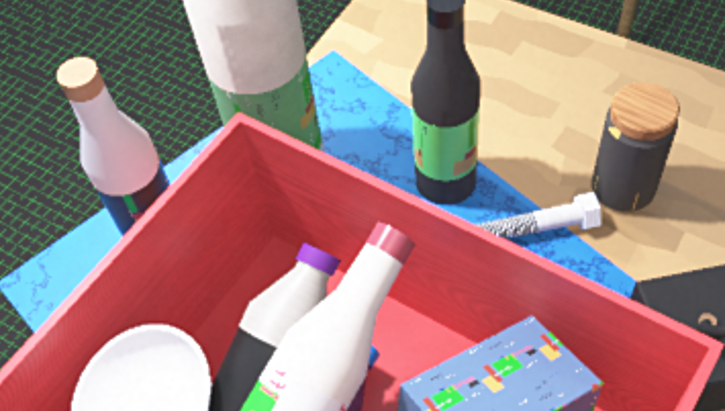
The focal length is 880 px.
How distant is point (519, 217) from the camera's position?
2.644ft

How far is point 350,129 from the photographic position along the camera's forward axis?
0.91m

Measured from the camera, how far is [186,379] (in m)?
0.63

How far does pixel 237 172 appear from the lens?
0.73m

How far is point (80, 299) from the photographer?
2.046ft

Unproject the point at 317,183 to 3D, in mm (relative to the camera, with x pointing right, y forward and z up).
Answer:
(-36, 706, 18)

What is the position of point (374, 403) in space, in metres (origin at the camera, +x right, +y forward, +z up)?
(0.010, 0.733, -0.167)

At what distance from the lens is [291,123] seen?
2.570 ft

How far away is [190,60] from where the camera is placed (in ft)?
6.67

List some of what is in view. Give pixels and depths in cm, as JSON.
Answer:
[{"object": "bowl", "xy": [141, 401], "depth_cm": 63.7}, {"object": "bottle", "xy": [446, 105], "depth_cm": 73.4}]

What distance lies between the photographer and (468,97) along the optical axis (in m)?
0.73
